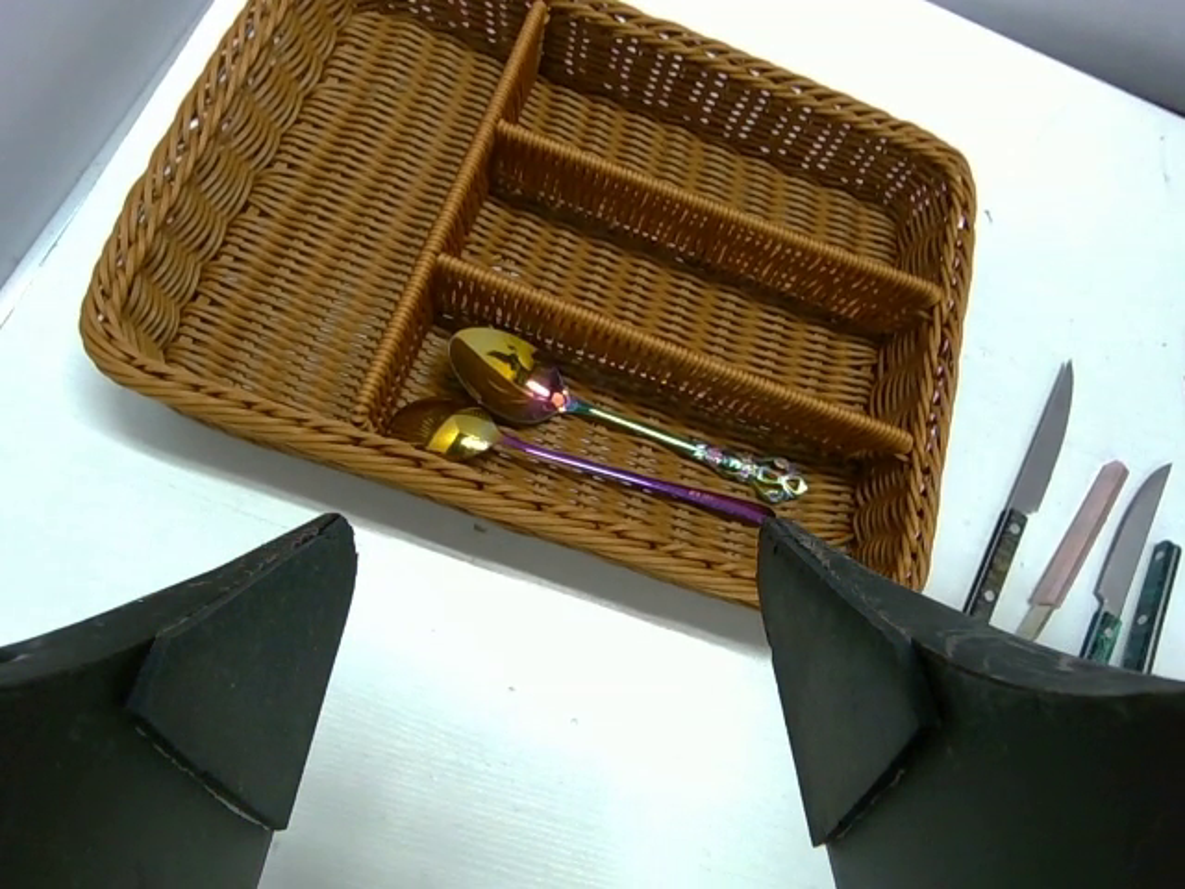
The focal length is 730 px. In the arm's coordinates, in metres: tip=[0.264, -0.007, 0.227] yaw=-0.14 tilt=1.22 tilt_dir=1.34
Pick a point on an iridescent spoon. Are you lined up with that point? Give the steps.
Iridescent spoon: at (515, 388)
Spot straight below the gripper: (464, 625)
Error right in the image ~ 0.015 m
Error up in the image ~ 0.110 m
Image right, in the arm's axes = (cos(yaw), sin(yaw)) = (cos(-0.14), sin(-0.14)) = (0.990, -0.140)
Image up, in the arm's axes = (-sin(yaw), cos(yaw)) = (0.140, 0.990)
Move = error right * image right + error up * image up = 0.015 * (0.990, -0.140) + 0.110 * (0.140, 0.990) = (0.030, 0.107) m
New position = tip + move = (0.264, -0.007) + (0.030, 0.107) = (0.294, 0.100) m
Distance to move = sqrt(0.030**2 + 0.107**2) = 0.111 m
Lined up (within 0.02 m)? 0.111 >= 0.02, so no
